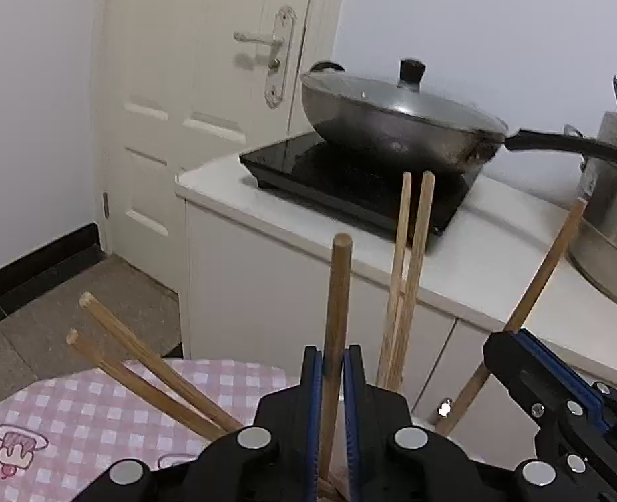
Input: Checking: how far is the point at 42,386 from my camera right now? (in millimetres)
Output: Maybe 305mm.
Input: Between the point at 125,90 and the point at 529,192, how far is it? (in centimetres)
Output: Somewhere around 127.4cm.
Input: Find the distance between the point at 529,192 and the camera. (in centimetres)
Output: Roughly 76.8cm from the viewpoint.
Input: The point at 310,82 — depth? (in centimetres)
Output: Estimated at 55.1cm.
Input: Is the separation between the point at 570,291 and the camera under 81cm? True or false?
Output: True
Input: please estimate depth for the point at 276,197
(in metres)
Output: The point at 276,197 sits about 0.540m away.
